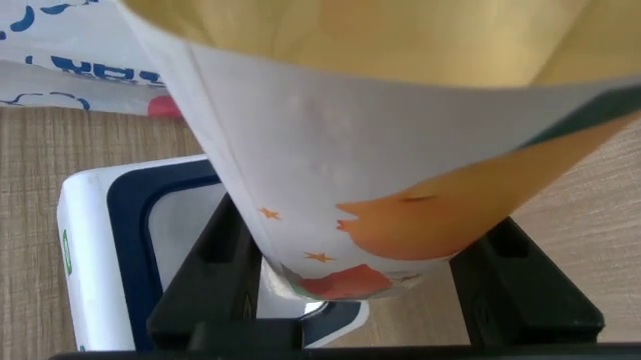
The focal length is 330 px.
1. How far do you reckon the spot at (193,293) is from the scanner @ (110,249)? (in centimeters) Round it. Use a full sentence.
In the real scene, the spot at (193,293) and the scanner @ (110,249) are separated by 5 cm, point to point.
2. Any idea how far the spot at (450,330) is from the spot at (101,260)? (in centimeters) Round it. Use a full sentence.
The 3D distance between the spot at (450,330) and the spot at (101,260) comes to 24 cm.
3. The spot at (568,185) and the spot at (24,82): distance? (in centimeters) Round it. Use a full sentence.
The vector from the spot at (568,185) to the spot at (24,82) has a length of 40 cm.
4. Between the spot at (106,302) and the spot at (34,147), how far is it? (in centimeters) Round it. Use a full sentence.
The segment joining the spot at (34,147) and the spot at (106,302) has a length of 10 cm.
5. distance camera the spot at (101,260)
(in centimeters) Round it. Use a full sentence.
From the lens, the spot at (101,260) is about 10 cm away.
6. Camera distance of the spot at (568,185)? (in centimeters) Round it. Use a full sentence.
The spot at (568,185) has a depth from the camera of 30 cm.
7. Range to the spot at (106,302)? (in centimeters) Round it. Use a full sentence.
In this image, the depth of the spot at (106,302) is roughly 10 cm.
